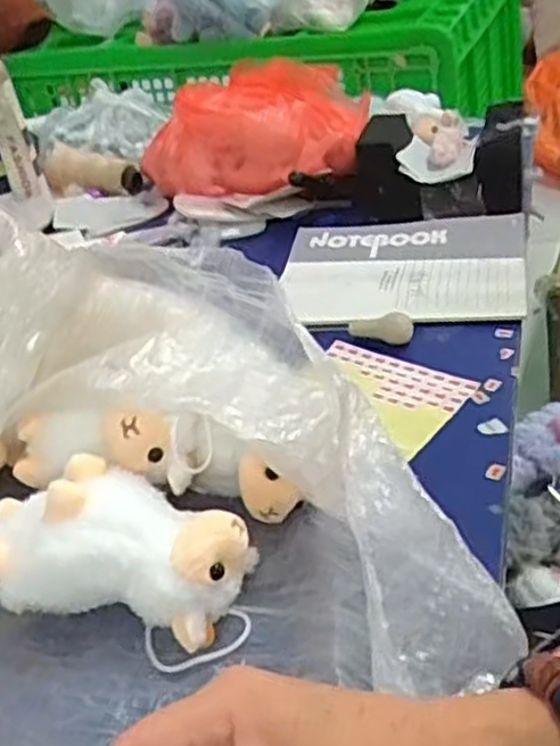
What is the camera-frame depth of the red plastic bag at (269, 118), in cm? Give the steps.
Edges: (154, 136), (364, 127)
Real size across the line of sight ≈ 21.7 cm
Size in pixels = √((364 - 154)² + (136 - 127)²) = 210 px
Focal length ≈ 810 px
Depth = focal length × real size / size in pixels = 810 × 21.7 / 210 = 83.7 cm
